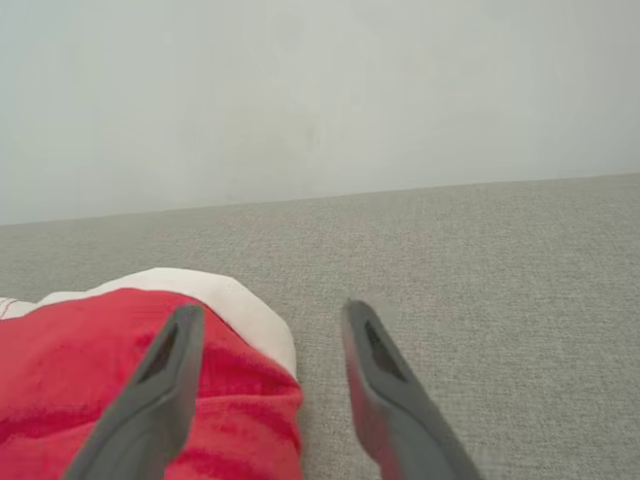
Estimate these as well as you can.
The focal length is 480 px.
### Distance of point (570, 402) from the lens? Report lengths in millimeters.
about 188 millimeters

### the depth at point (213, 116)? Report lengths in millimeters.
about 577 millimeters

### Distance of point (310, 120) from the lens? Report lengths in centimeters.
about 56.2 centimeters

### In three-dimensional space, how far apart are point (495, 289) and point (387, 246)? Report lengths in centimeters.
about 7.9 centimeters

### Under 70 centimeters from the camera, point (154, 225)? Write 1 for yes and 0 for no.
1

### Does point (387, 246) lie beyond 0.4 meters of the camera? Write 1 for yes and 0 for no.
0

